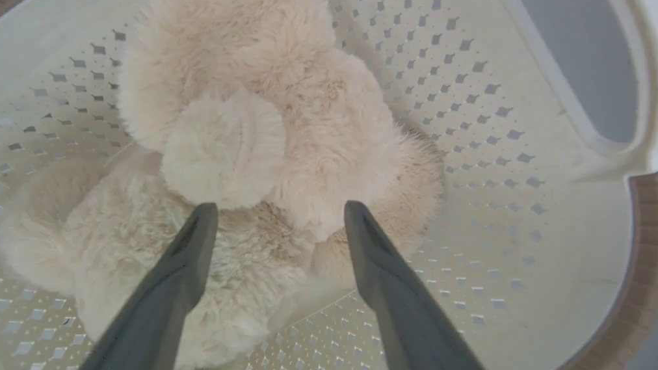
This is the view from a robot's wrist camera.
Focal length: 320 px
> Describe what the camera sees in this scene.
The camera looks down into a pale basket with a perforated pattern, where fluffy cream and beige plush material is lying. Two dark gripper fingers reach in from the bottom of the view, over the plush.
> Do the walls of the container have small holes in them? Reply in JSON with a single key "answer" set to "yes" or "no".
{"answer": "yes"}
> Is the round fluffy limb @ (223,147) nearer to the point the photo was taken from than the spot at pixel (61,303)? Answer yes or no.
yes
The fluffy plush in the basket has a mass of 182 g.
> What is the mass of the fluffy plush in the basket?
182 g
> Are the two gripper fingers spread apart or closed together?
The two gripper fingers are spread apart.
